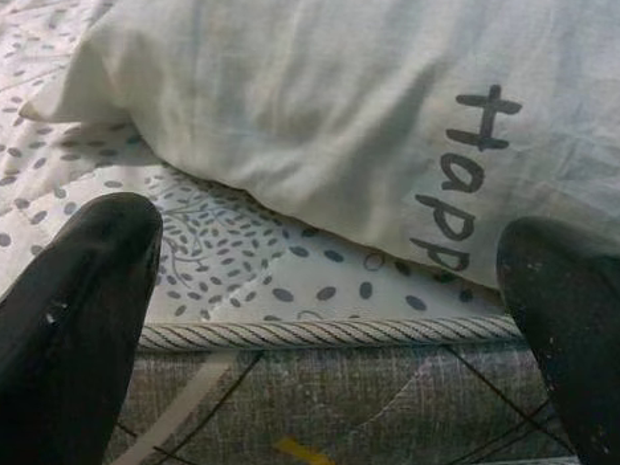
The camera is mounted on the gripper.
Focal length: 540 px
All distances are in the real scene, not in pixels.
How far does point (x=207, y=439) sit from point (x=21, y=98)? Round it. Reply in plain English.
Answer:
Roughly 22 centimetres in a straight line.
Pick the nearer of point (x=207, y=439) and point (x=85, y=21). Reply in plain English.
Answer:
Point (x=207, y=439), I think.
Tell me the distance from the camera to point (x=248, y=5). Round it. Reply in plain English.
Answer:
The camera is 19 centimetres from point (x=248, y=5).
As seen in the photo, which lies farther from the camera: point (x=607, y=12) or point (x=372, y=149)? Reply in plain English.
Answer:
I think point (x=372, y=149).
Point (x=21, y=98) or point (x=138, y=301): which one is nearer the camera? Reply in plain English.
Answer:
Point (x=138, y=301), by the look of it.
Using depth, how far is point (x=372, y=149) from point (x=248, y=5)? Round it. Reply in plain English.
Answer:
Looks like 7 centimetres.
